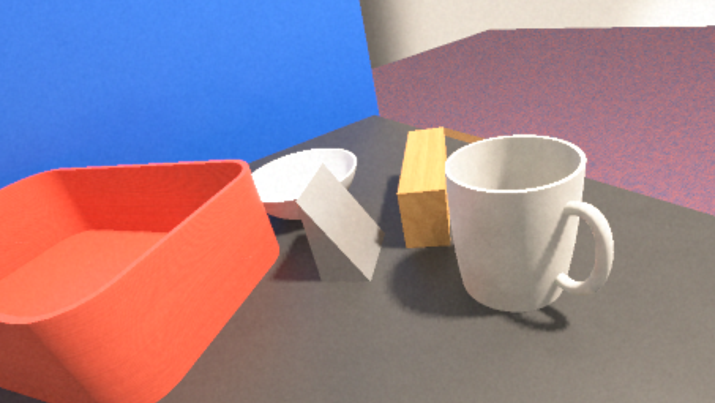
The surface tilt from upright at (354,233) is 29 degrees.
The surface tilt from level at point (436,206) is 90 degrees.
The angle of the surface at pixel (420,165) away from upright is 90 degrees.
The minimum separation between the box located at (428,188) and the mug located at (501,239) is 2.7cm.
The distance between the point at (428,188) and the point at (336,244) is 10.4cm.
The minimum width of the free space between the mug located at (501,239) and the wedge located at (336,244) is 8.8cm.
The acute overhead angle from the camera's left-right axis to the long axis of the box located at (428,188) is 80 degrees.
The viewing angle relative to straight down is 62 degrees.
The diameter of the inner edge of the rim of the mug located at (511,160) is 9.2cm.
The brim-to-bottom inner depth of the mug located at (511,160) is 11.2cm.
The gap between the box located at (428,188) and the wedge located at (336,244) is 2.7cm.
